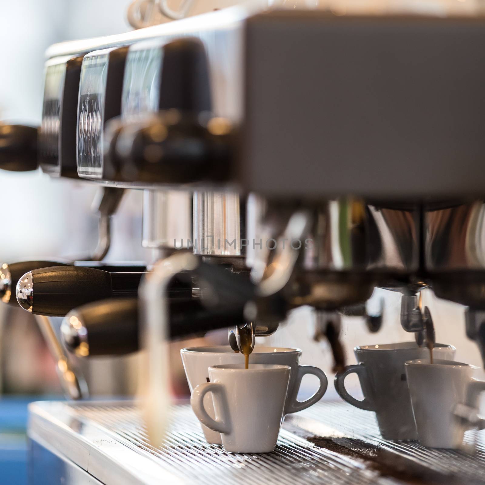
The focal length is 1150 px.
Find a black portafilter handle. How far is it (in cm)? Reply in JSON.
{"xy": [125, 324], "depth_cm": 71.1}
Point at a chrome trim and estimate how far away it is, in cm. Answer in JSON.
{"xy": [75, 334], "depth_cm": 71.2}
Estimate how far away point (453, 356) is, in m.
0.938
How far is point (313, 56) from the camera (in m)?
0.689
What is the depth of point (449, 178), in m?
0.708
